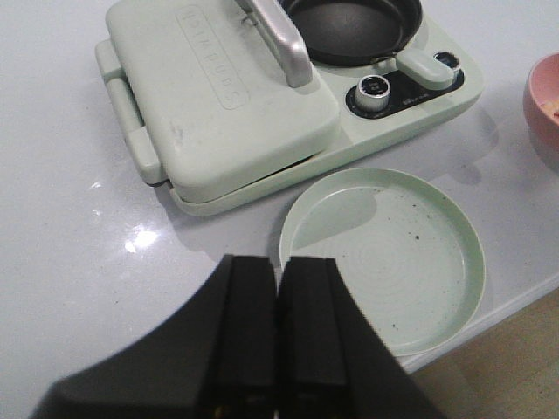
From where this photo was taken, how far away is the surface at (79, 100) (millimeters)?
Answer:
531mm
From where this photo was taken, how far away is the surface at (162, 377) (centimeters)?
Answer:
6.7cm
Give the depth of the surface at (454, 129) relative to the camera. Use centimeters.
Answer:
49.6cm
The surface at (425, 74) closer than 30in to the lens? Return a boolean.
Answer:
True
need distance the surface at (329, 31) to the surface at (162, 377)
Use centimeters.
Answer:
49.8cm
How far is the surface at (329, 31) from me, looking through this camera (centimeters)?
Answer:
50.8cm
